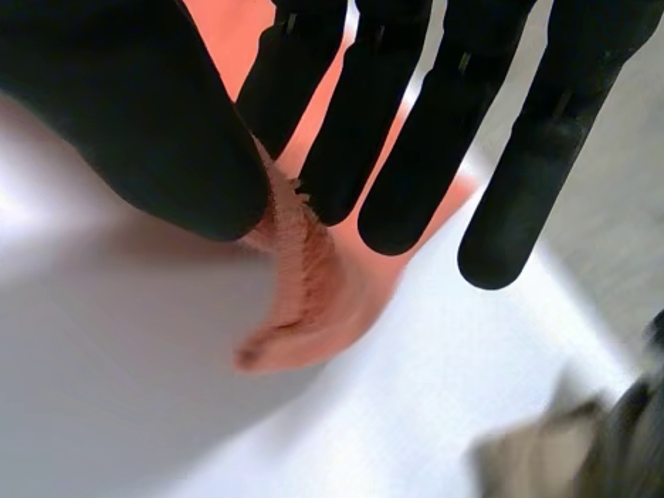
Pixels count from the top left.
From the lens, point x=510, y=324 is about 36.2cm away.
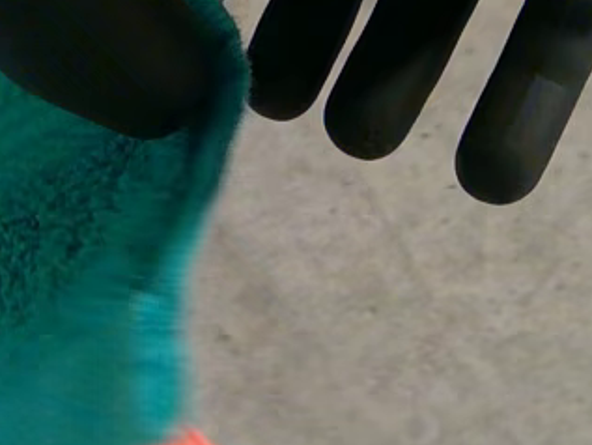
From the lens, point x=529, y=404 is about 68.5cm away.
